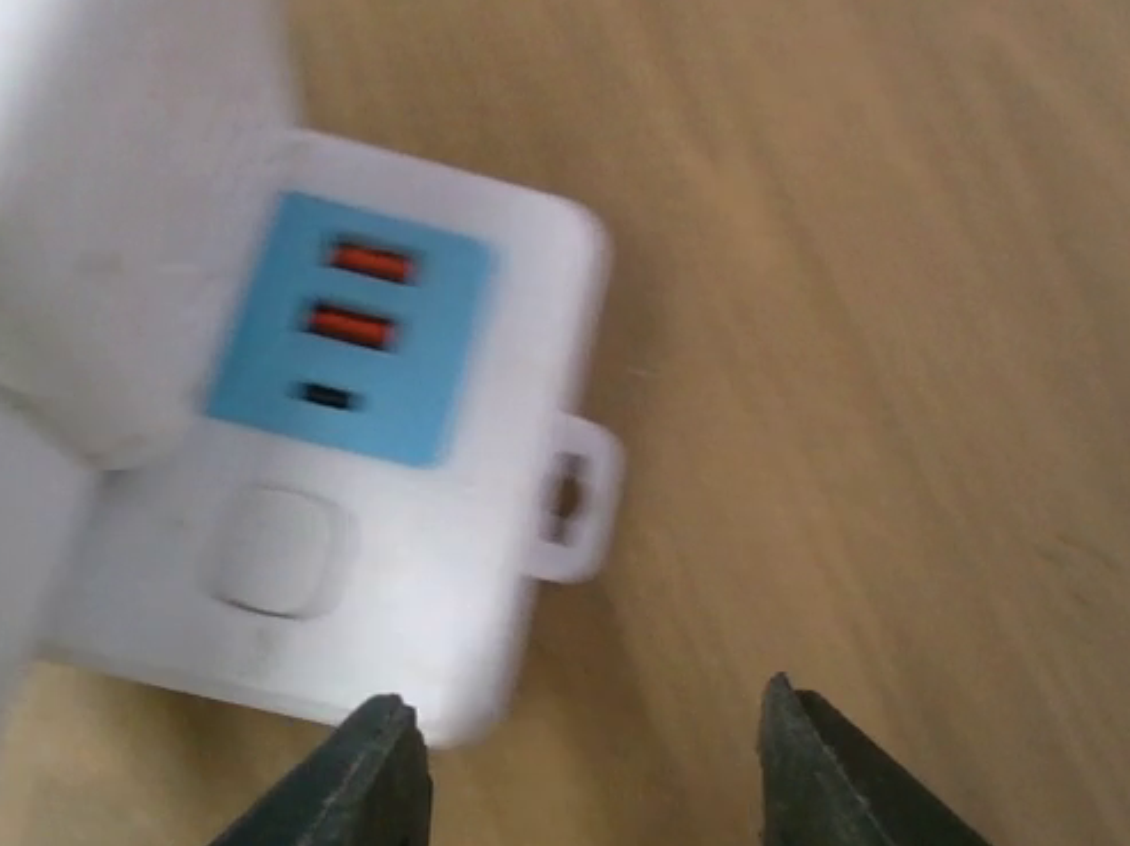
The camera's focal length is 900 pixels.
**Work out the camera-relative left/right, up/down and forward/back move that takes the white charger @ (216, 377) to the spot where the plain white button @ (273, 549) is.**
0.01 metres right; 0.02 metres down; 0.00 metres back.

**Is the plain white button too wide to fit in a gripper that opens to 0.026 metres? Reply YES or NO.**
NO.

